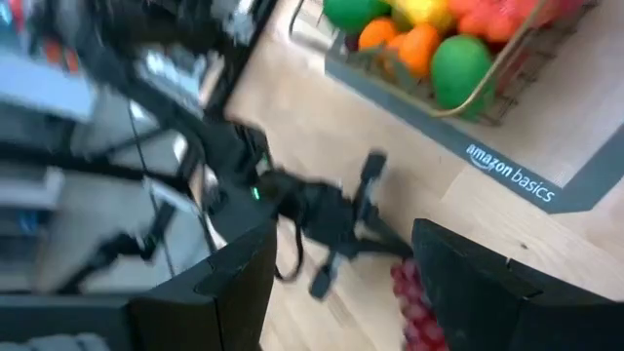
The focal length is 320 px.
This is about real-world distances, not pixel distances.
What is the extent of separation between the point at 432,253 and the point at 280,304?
0.466 metres

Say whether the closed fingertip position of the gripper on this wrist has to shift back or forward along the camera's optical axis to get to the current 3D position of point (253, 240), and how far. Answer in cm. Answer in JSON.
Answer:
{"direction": "back", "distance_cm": 2.3}

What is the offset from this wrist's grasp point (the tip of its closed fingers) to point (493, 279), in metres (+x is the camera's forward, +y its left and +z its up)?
(-0.045, -0.026, -0.002)

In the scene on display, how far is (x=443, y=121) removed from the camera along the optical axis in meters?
0.368

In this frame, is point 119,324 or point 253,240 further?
point 253,240

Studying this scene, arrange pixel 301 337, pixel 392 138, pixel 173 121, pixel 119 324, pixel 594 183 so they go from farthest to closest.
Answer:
pixel 301 337 → pixel 392 138 → pixel 173 121 → pixel 594 183 → pixel 119 324

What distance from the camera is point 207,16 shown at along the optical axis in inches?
25.58

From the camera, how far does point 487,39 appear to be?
0.252 meters

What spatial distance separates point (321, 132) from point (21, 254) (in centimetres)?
615.3

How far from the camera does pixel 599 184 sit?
26.1cm

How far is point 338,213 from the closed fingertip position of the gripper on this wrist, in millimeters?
206

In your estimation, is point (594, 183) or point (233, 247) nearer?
point (233, 247)

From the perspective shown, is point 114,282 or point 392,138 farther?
point 114,282

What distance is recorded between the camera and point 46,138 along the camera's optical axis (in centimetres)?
461.0

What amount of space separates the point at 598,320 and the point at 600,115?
0.315 meters

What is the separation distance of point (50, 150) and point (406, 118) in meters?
0.685

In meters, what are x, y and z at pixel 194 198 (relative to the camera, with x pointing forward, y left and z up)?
(0.800, 0.303, -0.054)

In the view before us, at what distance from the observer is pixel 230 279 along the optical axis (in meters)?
0.064

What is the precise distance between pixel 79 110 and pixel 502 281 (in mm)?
5873

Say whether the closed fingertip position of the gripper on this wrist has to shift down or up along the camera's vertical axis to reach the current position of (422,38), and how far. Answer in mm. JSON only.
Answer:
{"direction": "up", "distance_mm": 140}

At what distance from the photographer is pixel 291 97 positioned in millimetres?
586

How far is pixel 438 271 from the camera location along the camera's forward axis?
0.087m

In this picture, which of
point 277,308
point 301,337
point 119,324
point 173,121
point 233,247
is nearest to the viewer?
point 119,324

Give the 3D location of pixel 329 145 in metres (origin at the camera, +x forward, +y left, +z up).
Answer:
(0.496, -0.024, 0.049)

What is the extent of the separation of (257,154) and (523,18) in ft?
0.898

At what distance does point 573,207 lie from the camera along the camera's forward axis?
0.270m

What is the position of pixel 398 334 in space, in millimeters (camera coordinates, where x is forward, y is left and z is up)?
(360, -98, -182)
